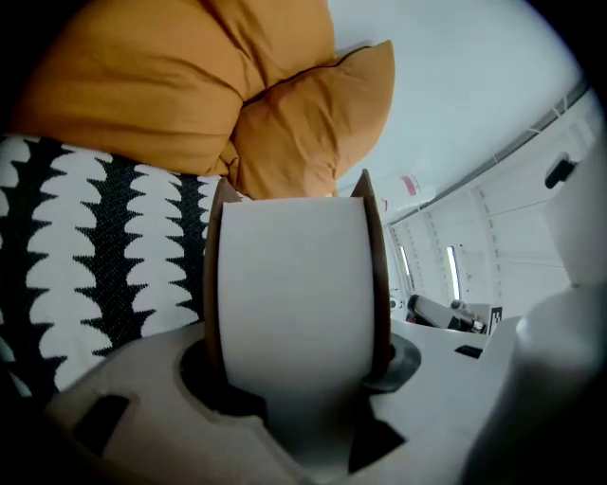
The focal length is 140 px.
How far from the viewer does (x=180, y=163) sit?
3.82 inches

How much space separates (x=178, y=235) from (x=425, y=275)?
5588 millimetres

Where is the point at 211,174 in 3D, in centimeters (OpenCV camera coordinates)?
(-11.1, -7.8, 14.4)

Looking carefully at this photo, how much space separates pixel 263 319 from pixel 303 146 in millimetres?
243

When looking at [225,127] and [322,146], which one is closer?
[225,127]

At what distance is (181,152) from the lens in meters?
0.09

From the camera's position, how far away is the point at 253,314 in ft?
0.20

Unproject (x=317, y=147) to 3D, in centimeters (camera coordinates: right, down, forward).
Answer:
(2.3, -17.1, 23.5)

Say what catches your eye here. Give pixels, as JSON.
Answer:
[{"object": "book", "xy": [289, 276]}]

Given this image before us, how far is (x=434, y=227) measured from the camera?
9.510 ft

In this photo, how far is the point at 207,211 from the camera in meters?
0.13

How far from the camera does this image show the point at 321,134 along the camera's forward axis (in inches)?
8.90

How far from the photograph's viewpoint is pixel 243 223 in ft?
0.23

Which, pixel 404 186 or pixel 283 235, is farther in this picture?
pixel 404 186

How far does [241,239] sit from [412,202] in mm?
1241

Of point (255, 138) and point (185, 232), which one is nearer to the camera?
point (185, 232)

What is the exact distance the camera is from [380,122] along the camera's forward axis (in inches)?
11.27

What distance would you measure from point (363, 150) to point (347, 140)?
0.14 metres
